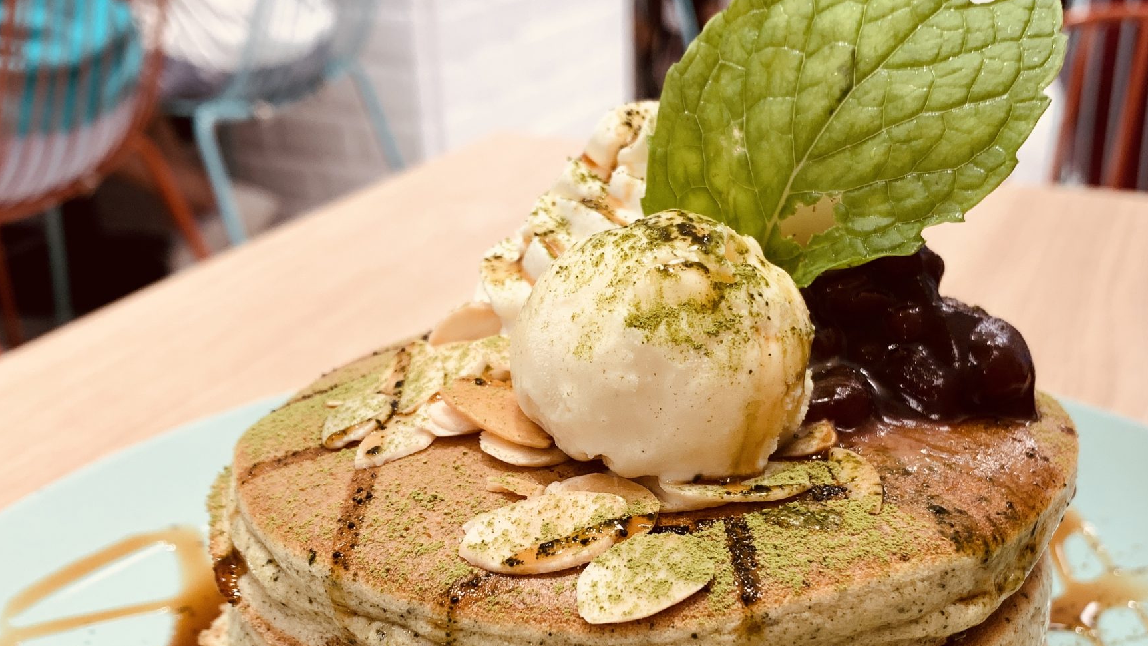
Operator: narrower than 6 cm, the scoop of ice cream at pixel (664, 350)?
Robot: yes
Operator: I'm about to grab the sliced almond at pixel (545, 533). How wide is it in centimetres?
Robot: I'd put it at 1.0 cm.
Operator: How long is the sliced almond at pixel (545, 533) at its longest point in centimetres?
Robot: Somewhere around 2.3 cm.
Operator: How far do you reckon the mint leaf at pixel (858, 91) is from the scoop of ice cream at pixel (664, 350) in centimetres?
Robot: I'd say 5.4 cm.
